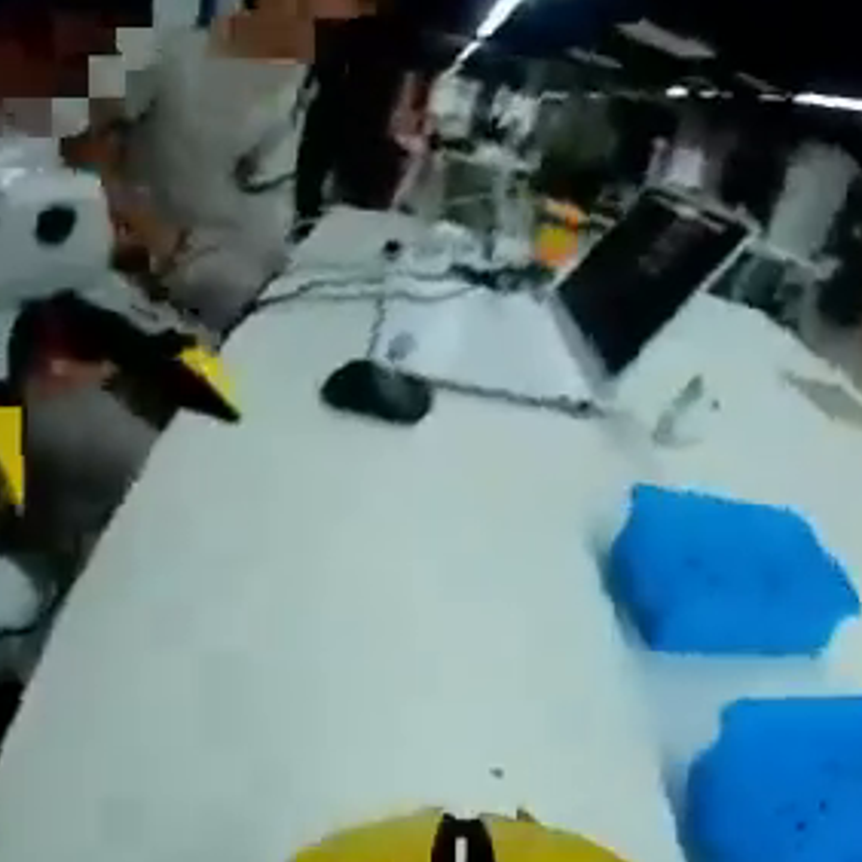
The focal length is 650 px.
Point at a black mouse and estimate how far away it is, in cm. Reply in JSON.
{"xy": [365, 389], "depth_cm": 55.4}
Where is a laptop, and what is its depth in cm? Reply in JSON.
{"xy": [542, 349], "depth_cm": 78.1}
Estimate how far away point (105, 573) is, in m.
0.34
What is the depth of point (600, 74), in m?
4.29
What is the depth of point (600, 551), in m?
0.47
